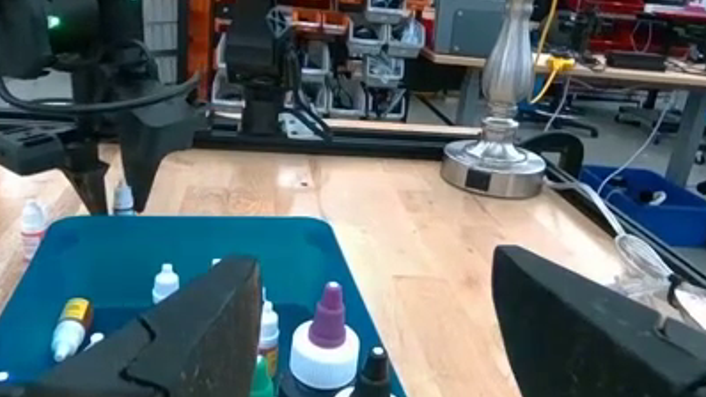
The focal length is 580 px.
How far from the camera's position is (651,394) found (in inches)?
2.61

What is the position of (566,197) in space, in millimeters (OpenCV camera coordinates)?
(255, -2, 705)

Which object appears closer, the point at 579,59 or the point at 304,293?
the point at 304,293

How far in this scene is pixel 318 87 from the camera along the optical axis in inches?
92.44

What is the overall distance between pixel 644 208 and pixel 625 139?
136.8 centimetres

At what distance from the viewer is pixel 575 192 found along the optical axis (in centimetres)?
68.9

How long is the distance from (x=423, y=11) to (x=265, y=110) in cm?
169.6

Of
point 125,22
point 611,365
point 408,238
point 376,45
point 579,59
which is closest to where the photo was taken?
point 611,365

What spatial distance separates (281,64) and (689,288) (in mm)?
480

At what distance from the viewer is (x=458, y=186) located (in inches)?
27.71

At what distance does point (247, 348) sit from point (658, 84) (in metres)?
2.673

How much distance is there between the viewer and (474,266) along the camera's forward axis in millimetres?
522

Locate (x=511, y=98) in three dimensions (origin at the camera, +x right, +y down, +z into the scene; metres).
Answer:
(0.191, -0.122, 0.702)

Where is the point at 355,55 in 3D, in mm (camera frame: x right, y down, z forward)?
(8, -572, 2277)

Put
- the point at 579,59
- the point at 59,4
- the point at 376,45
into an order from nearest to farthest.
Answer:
the point at 59,4 < the point at 376,45 < the point at 579,59

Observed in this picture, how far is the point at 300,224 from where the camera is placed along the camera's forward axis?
0.412m

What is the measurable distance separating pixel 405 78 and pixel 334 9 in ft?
1.317

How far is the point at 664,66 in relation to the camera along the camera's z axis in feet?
8.429

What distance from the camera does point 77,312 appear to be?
358mm

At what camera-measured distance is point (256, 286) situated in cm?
9.4

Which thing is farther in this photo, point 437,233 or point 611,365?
point 437,233

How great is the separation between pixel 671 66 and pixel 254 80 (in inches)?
97.94

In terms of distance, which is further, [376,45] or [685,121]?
[685,121]
